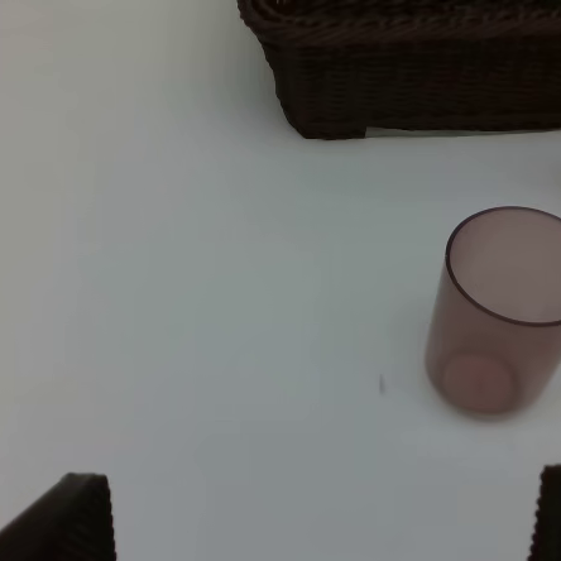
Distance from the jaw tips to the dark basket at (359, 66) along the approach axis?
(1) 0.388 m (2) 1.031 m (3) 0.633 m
(1) 0.388 m
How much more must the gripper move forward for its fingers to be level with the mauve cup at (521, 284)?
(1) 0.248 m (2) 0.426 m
(1) 0.248 m
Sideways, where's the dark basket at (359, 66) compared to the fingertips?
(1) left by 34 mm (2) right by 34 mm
(2) right by 34 mm
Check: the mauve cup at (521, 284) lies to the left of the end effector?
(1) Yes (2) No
(2) No
